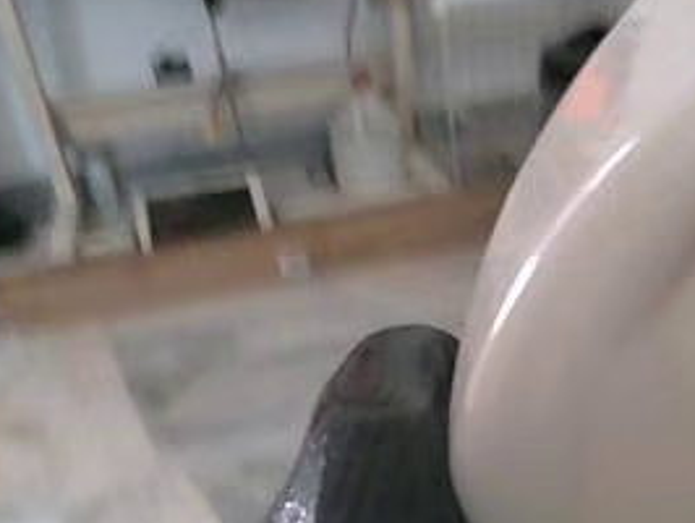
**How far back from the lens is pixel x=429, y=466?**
About 6.7 centimeters from the camera.

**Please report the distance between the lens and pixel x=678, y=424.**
5.8 centimeters.

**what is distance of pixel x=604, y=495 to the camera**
Estimated at 5.9 centimeters.

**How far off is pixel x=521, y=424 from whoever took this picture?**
6.0 centimeters or so.

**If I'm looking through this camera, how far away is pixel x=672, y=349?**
Close to 5.7 centimeters.

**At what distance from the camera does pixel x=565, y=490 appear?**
It's roughly 6.0 centimeters from the lens.

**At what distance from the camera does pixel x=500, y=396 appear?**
About 6.0 centimeters from the camera.

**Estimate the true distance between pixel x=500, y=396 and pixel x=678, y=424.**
1.0 centimeters

